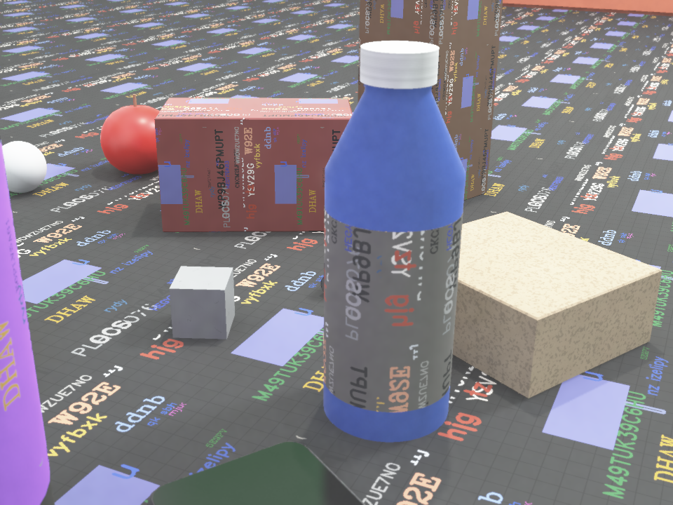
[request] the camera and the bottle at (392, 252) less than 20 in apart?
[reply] Yes.
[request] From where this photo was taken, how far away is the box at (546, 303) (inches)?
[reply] 15.1 in.
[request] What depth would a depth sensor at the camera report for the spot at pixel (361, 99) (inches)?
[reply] 12.8 in.
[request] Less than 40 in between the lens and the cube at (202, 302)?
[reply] Yes.
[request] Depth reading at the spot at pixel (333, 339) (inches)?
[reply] 13.8 in.
